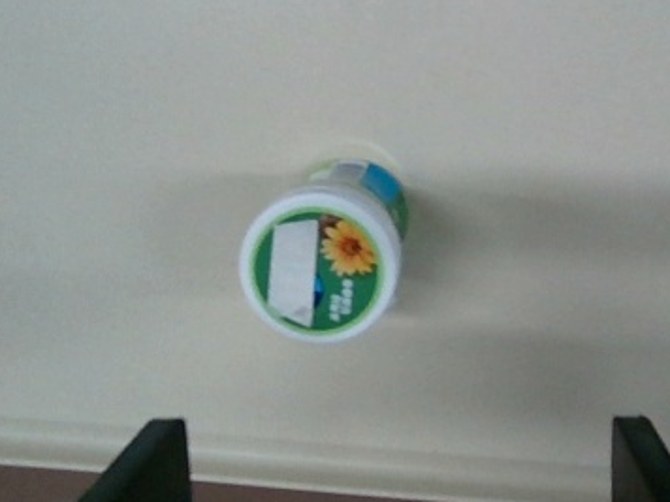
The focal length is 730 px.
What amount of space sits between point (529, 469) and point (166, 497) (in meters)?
0.255

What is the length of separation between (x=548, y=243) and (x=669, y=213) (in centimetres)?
5.6

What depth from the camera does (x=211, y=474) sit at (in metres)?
0.374

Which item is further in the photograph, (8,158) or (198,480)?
(198,480)

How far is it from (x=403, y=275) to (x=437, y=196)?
4.0cm

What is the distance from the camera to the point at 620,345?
329 millimetres

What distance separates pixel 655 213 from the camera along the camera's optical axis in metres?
0.309

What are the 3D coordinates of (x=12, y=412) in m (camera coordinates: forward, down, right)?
(0.388, 0.077, -0.154)

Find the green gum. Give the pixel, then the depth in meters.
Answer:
[322, 267], 0.252 meters

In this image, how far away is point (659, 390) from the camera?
332 mm

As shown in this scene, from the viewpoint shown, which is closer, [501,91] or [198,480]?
[501,91]

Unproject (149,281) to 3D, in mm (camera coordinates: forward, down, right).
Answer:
(356, 13, -84)

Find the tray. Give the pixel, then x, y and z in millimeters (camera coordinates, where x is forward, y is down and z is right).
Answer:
(66, 25), at (328, -99, -116)

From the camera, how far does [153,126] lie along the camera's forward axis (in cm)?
33.5

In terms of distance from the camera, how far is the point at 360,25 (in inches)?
12.10

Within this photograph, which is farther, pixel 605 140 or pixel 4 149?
pixel 4 149

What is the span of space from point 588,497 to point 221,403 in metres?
0.183

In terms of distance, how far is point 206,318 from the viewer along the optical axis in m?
0.358

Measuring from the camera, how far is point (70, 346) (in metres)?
0.373
